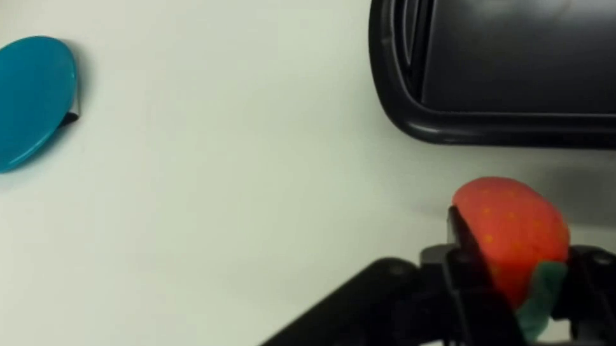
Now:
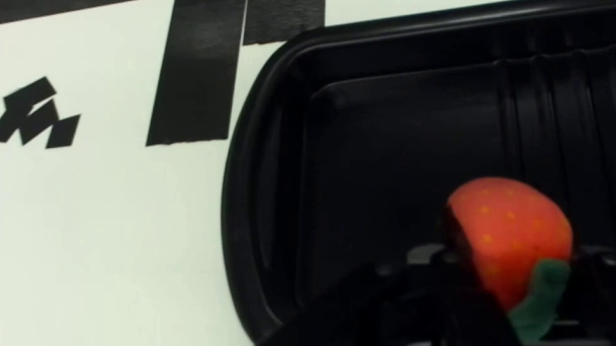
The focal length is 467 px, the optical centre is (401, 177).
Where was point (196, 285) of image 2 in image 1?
[331, 101]
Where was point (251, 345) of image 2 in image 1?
[377, 149]
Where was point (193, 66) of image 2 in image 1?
out of view
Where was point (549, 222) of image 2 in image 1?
on the gripper
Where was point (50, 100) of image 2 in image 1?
out of view
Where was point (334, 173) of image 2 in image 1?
[462, 19]
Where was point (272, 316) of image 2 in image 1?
[413, 105]
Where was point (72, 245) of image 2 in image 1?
[221, 63]
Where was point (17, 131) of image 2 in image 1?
out of view
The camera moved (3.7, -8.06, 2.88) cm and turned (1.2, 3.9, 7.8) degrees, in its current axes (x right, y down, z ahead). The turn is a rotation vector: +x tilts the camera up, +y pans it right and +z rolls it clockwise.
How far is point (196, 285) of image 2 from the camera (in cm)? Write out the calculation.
Match in image 1: (331, 101)
Lens distortion: small
With the camera's turn undone = (331, 101) rotated by (-1.2, -3.9, -7.8) degrees = (289, 123)
Parallax in y = 123 - 285 = -162 px
Pixels from centre = 123 - 177 = -54 px
Depth = (focal length * move down - pixels from centre * move ahead) / parallax = (467 * (-8.06) - (-54) * 2.88) / (-162) = (-3764.02 - (-155.52)) / (-162) = -3608.5 / (-162) = 22.3 cm
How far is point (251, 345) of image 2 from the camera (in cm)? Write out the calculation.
Match in image 1: (377, 149)
Lens distortion: small
With the camera's turn undone = (377, 149) rotated by (-1.2, -3.9, -7.8) degrees = (342, 164)
Parallax in y = 164 - 345 = -181 px
Pixels from centre = 164 - 177 = -13 px
Depth = (focal length * move down - pixels from centre * move ahead) / parallax = (467 * (-8.06) - (-13) * 2.88) / (-181) = (-3764.02 - (-37.44)) / (-181) = -3726.58 / (-181) = 20.6 cm
